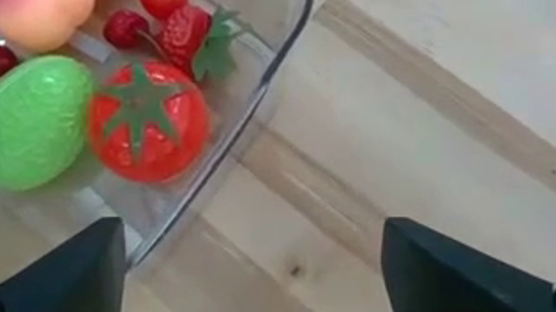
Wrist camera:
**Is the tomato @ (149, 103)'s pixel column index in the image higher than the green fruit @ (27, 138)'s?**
Yes.

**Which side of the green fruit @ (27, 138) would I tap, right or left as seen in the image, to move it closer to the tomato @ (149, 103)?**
Left.

